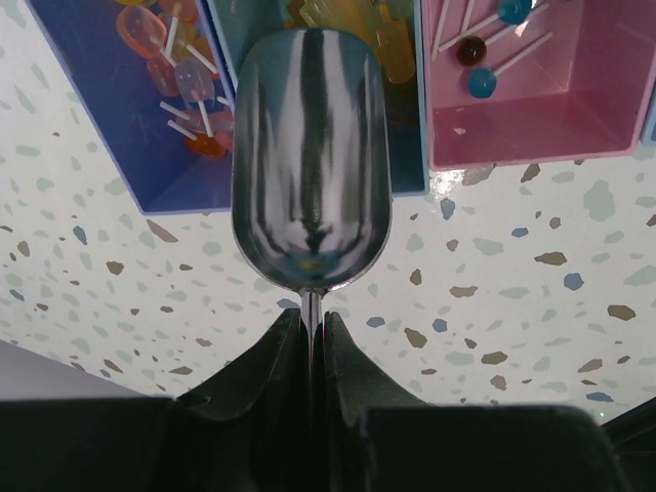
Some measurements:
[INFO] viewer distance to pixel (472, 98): 8.0in
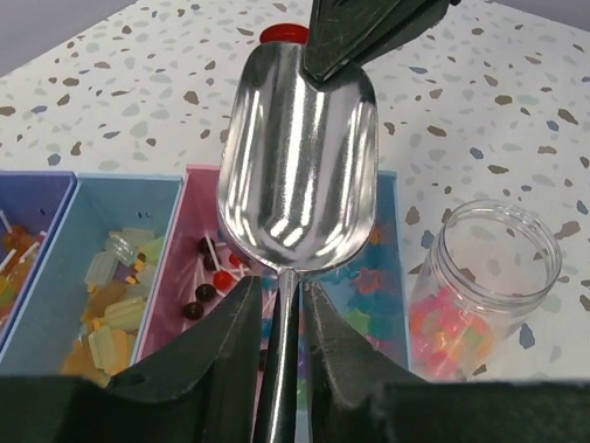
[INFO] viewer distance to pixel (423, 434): 1.5in
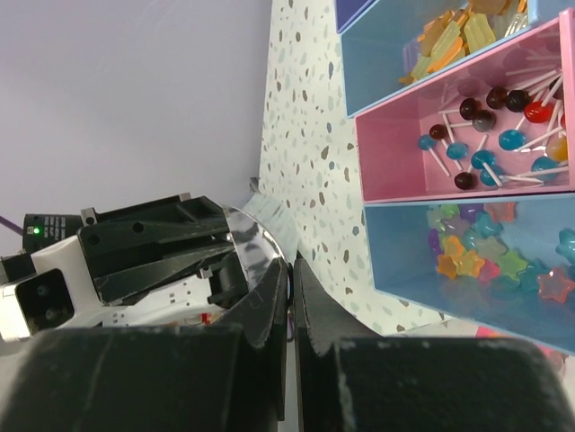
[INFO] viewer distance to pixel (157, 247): 10.8in
